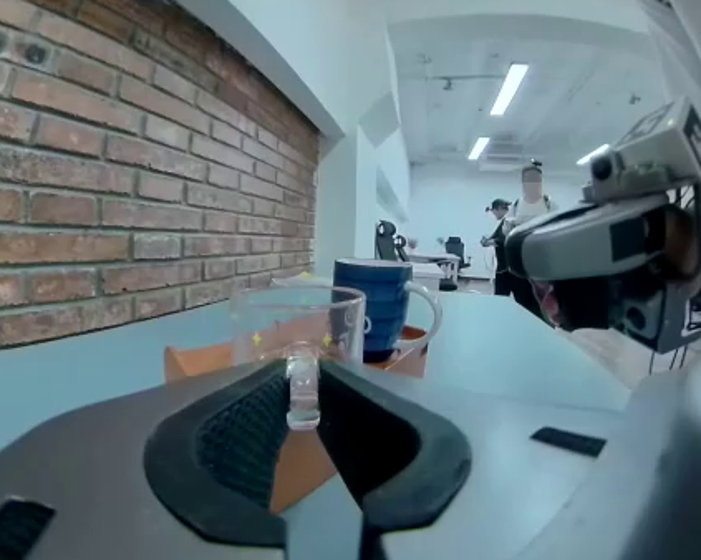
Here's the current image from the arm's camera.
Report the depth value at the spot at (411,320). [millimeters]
596 millimeters

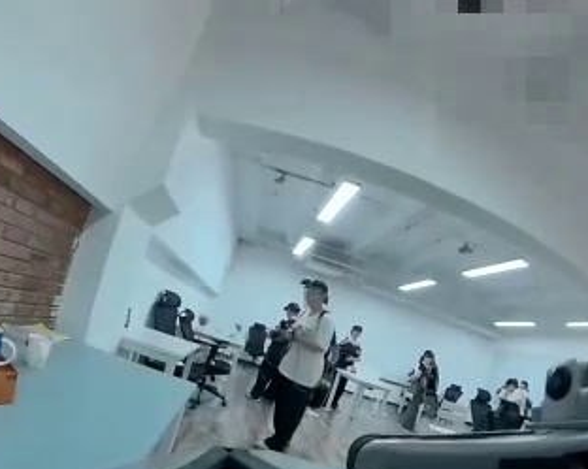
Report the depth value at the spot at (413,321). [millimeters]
5258 millimeters

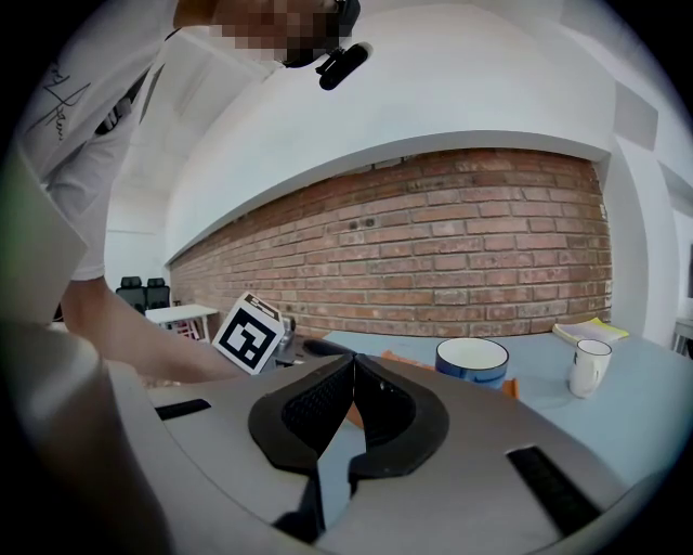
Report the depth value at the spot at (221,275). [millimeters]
1131 millimeters

